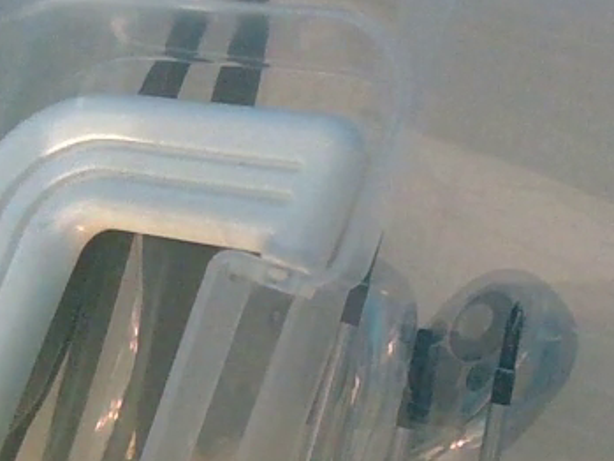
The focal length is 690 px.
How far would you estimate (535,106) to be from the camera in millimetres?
204

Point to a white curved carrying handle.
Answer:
(141, 201)

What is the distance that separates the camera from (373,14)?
226mm

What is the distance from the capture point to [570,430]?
0.585 ft

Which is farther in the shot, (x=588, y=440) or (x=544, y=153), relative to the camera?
(x=544, y=153)

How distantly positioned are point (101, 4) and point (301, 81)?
8.1 centimetres

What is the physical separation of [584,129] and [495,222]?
0.038m

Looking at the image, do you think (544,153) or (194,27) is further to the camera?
(194,27)

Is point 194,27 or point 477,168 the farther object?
point 194,27

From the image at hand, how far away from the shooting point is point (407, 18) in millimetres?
222

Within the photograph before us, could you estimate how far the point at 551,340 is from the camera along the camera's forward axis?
0.187m

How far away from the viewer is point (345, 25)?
0.228 m

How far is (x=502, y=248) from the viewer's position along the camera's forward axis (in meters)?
0.198

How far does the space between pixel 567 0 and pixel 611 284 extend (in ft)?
0.289

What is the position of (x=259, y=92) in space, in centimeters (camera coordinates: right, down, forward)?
(-1.4, -4.4, 23.1)

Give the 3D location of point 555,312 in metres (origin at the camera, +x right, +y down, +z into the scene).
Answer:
(0.071, 0.023, 0.188)

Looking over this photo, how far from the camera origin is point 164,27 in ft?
0.809
